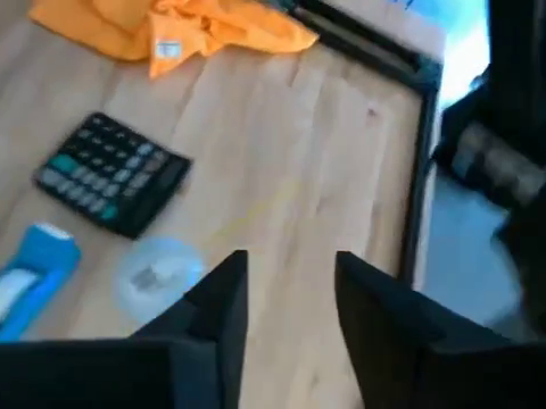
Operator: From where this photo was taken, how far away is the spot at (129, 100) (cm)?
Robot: 47.6 cm or so.
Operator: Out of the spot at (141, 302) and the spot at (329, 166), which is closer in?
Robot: The spot at (141, 302) is in front.
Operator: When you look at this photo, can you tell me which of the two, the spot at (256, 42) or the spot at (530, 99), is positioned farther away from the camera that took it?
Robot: I think the spot at (256, 42).
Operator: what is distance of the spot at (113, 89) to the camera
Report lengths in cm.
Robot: 47.4 cm, roughly.
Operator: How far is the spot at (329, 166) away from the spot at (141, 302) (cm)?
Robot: That's roughly 31.9 cm.
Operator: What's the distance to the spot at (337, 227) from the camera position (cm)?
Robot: It's about 52.6 cm away.
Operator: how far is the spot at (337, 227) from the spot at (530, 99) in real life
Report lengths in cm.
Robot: 35.3 cm or so.
